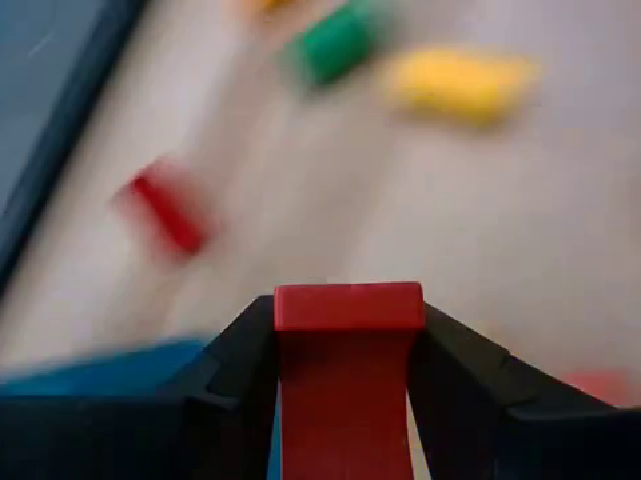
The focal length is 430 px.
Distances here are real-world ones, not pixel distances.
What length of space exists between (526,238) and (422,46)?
131mm

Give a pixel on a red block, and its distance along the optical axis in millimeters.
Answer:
(345, 380), 92 millimeters

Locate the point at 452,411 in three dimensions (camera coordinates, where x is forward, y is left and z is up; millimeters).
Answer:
(75, -22, -29)

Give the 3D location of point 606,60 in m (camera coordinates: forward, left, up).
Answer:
(0.237, -0.150, 0.094)

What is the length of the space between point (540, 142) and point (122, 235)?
273 mm

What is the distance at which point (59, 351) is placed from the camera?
298mm

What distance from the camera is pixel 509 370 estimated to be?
0.230 ft

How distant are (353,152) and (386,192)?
0.034m

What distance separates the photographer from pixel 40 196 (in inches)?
12.65

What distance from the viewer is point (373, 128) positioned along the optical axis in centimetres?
26.7

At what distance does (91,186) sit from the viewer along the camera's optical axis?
322 mm

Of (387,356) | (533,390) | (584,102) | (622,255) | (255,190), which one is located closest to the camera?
(533,390)

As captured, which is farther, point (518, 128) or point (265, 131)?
point (265, 131)

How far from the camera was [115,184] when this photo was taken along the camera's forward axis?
0.315m

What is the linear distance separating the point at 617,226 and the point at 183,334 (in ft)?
0.814

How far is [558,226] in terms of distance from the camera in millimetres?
227

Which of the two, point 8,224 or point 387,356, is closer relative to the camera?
point 387,356

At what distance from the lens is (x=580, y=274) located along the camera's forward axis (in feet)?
0.719
